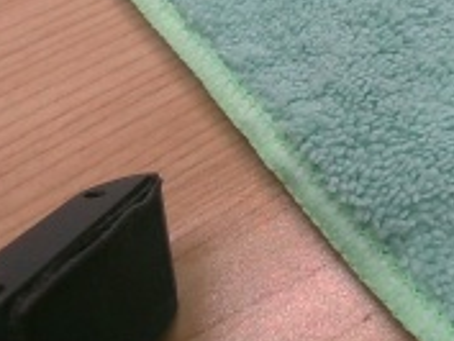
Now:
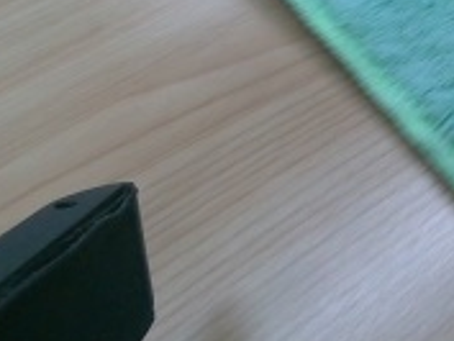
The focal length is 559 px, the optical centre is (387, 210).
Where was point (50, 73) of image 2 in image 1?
out of view
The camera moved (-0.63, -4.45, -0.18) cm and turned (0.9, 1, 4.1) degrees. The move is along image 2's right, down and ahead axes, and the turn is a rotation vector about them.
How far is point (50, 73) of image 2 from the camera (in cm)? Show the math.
Match in image 1: out of view, so can't triangulate
Depth by eye: about 14.4 cm
